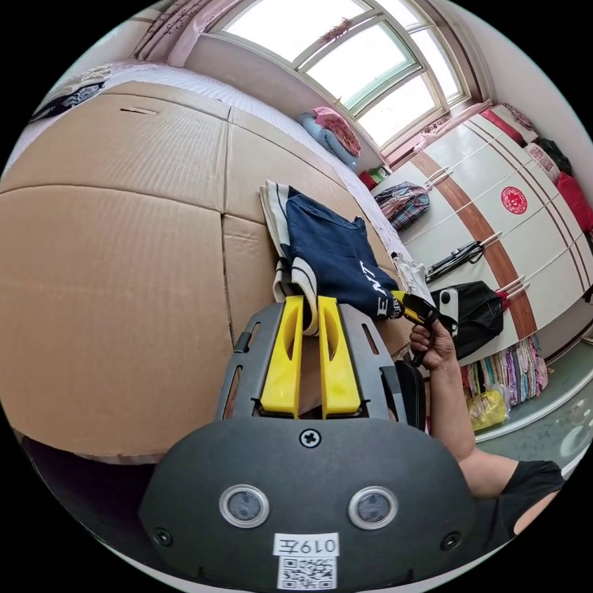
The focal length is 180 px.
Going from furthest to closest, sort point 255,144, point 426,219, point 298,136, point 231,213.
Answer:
point 426,219 > point 298,136 > point 255,144 > point 231,213

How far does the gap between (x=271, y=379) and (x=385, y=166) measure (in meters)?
3.355

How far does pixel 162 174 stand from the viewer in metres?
0.195

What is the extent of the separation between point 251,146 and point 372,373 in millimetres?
613

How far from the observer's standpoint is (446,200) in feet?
5.273

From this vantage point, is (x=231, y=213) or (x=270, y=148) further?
(x=270, y=148)

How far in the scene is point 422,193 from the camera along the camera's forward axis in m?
1.741

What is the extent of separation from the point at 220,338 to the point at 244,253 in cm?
12.1

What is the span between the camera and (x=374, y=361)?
0.076m

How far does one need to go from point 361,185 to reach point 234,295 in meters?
1.835

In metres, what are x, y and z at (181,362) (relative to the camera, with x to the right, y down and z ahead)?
(-0.103, 0.058, 0.138)

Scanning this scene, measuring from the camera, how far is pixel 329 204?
0.556 m

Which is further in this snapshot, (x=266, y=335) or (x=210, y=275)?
(x=210, y=275)

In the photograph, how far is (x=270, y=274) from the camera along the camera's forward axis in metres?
0.252

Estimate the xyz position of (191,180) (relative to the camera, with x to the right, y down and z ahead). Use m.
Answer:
(-0.169, -0.182, 0.228)

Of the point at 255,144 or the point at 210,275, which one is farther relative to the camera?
the point at 255,144

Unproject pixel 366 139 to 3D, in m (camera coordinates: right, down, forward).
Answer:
(0.934, -2.179, 1.846)

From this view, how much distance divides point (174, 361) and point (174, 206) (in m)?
0.190

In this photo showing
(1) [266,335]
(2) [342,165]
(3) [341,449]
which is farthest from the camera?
(2) [342,165]

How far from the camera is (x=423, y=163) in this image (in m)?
1.789

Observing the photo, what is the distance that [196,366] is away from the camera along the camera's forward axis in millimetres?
145

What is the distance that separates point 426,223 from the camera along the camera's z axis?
183.9 cm

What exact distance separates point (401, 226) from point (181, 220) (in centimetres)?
240.6
